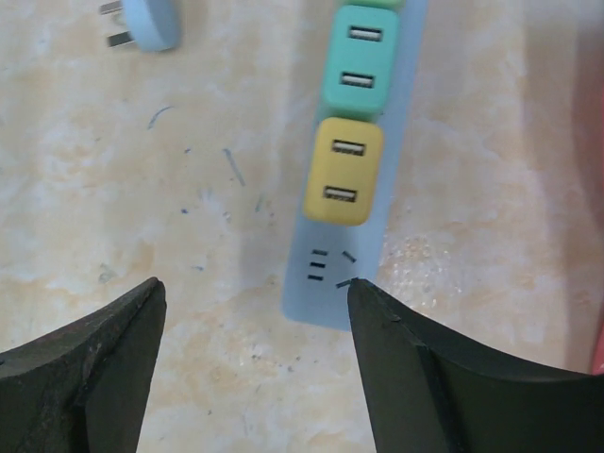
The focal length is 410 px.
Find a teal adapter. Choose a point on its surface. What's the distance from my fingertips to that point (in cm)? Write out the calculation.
Where the fingertips would meet: at (259, 285), depth ~ 14.9 cm
Teal adapter: at (362, 49), depth ~ 15.4 cm
Forward = object depth - fingertip depth = 15.4 - 14.9 = 0.5 cm
Right of the fingertips ~ 3.9 cm
Down from the fingertips ~ -8.8 cm
Total distance = sqrt(forward**2 + right**2 + down**2) = sqrt(0.5**2 + 3.9**2 + (-8.8)**2) = 9.6 cm
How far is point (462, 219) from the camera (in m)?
0.22
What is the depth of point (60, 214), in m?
0.25
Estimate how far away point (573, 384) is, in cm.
4.3
